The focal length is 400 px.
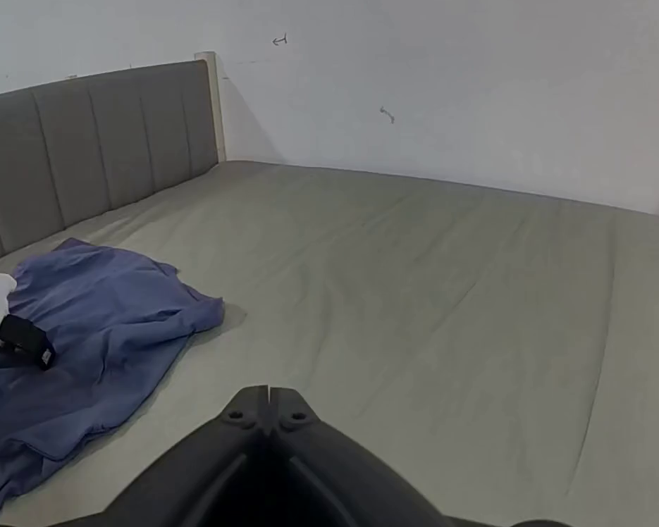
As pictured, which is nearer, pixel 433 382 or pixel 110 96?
pixel 433 382

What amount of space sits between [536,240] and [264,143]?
906 millimetres

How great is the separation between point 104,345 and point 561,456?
52.0 cm

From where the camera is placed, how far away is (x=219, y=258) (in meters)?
0.689

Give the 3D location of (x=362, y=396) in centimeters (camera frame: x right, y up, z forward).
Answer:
(3.8, -14.1, 41.6)

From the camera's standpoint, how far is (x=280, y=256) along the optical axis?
69.9 cm

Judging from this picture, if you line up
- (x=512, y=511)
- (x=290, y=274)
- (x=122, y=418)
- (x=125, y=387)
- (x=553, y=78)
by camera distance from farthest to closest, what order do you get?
(x=553, y=78) → (x=290, y=274) → (x=125, y=387) → (x=122, y=418) → (x=512, y=511)

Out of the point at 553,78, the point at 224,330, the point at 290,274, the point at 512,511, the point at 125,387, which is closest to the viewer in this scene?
the point at 512,511

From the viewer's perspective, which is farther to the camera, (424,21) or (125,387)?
(424,21)

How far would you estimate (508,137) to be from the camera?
3.176 feet

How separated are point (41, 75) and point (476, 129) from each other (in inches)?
86.12

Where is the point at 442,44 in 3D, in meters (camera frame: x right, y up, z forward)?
(0.314, 0.557, 0.925)

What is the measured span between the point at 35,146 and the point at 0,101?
136 millimetres

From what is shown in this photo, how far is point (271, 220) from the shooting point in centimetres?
83.5

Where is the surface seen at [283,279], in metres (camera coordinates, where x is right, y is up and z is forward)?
(-0.071, -0.025, 0.628)

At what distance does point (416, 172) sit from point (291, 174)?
14.38 inches

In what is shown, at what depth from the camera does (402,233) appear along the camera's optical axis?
0.772 metres

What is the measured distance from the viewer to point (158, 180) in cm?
107.8

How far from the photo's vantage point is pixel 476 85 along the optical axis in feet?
3.096

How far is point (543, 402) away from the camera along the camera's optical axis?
0.390 meters

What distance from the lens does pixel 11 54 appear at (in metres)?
1.703

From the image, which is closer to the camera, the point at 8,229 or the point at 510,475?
the point at 510,475

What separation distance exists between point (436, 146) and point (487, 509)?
945mm
